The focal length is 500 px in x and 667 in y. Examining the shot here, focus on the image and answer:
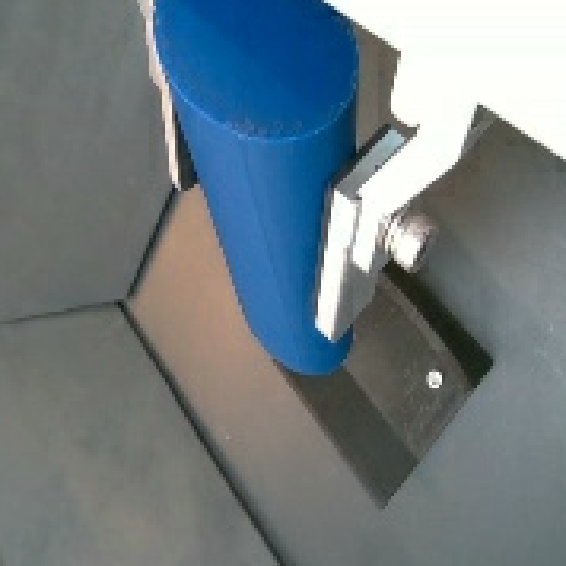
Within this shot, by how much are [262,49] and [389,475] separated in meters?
0.303

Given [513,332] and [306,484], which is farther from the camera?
[306,484]

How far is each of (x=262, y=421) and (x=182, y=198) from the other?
179mm

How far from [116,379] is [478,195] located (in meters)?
0.360

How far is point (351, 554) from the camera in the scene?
41.2 centimetres

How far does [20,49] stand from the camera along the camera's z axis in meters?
0.422

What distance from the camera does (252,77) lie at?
0.110 m

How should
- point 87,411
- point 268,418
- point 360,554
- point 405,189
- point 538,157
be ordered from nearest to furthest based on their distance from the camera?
point 405,189
point 538,157
point 360,554
point 268,418
point 87,411

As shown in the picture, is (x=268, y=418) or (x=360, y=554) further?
(x=268, y=418)

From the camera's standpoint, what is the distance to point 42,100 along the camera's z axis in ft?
1.442

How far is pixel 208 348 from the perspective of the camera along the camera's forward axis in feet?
1.566

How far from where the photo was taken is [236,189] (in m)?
0.118

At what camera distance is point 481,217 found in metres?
0.353

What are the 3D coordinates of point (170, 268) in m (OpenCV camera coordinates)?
(-0.115, -0.011, 0.498)

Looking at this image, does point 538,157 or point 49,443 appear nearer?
point 538,157

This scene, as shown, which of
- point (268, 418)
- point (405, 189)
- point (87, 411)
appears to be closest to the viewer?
point (405, 189)

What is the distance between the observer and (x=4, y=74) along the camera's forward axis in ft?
1.408

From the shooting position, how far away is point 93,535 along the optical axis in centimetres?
43.9

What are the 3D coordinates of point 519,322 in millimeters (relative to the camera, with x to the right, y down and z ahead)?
(158, 21, 343)

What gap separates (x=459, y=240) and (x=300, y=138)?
0.928ft

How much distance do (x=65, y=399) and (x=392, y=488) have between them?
33.0cm

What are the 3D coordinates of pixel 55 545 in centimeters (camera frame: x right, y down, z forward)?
(-21.2, 18.4, 43.5)

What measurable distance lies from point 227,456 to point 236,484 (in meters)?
0.022
